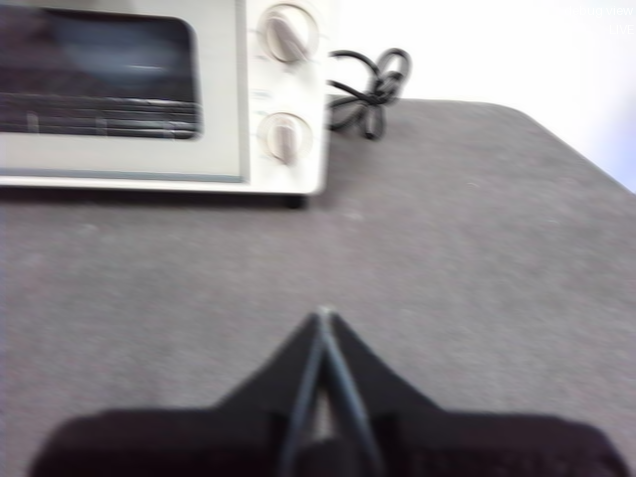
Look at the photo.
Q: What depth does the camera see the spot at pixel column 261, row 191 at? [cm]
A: 38.0 cm
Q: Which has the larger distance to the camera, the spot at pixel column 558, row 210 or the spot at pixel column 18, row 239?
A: the spot at pixel column 558, row 210
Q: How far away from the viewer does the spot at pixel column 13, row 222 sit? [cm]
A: 35.3 cm
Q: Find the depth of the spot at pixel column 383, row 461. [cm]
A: 6.5 cm
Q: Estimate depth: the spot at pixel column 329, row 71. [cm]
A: 33.0 cm
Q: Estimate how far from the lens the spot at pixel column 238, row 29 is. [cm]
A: 30.9 cm
